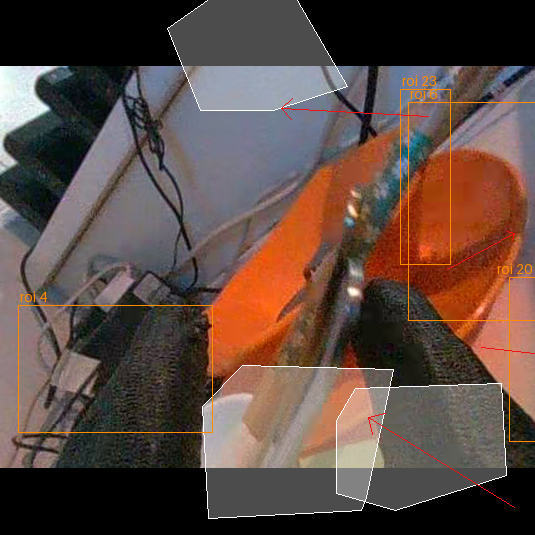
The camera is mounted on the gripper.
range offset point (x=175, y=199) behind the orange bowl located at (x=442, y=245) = 26.3 cm
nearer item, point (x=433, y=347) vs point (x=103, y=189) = point (x=433, y=347)
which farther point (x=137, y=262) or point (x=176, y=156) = point (x=137, y=262)
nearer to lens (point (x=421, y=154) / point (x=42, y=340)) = point (x=421, y=154)
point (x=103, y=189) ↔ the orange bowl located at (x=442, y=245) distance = 39.2 cm
